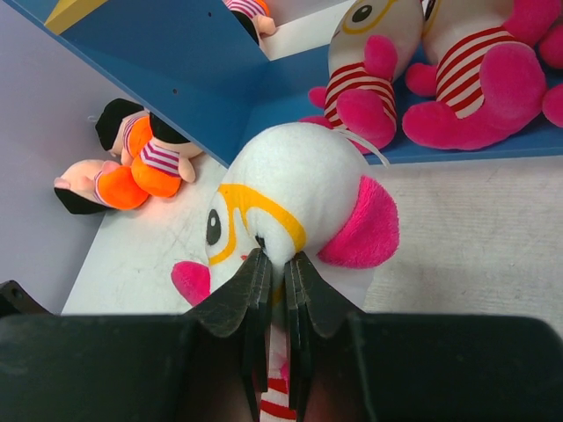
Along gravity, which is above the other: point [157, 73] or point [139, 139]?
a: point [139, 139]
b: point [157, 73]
b
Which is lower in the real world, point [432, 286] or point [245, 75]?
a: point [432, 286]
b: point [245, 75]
a
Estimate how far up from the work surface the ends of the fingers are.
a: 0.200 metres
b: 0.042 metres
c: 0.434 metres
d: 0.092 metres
a
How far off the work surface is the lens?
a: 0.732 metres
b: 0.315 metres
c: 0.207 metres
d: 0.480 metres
b
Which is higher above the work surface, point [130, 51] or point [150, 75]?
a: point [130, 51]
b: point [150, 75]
a
